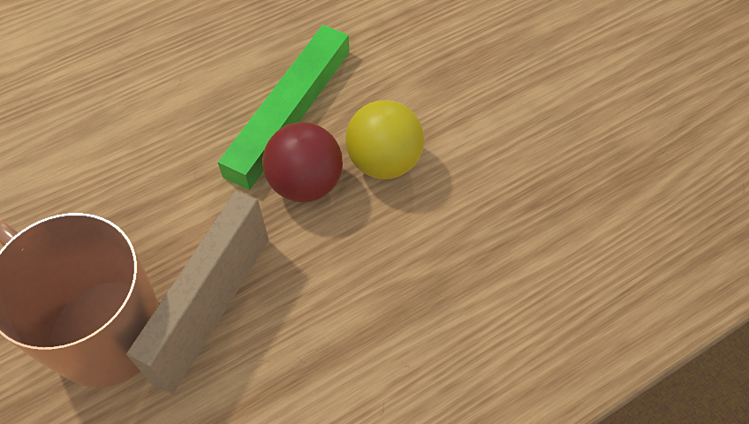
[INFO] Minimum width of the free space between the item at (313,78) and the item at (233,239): 35mm
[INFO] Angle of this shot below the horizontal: 60°
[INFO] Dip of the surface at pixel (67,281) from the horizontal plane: 85°
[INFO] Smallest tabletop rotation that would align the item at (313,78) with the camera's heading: 29°
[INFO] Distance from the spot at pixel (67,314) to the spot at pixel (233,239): 132mm
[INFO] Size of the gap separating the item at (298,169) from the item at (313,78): 7mm
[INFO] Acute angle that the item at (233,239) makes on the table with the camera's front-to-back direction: 27°
